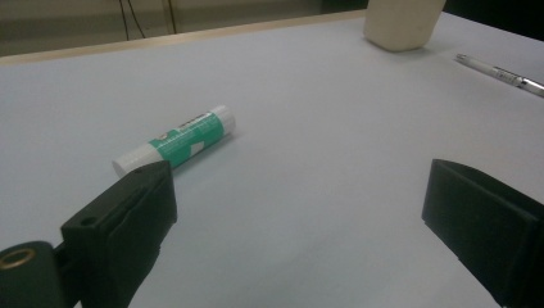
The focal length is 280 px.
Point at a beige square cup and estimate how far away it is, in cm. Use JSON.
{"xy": [400, 21], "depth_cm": 37.5}
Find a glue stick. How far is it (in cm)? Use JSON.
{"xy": [196, 134], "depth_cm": 21.2}
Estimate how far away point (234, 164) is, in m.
0.220
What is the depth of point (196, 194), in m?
0.196
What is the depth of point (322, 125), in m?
0.263
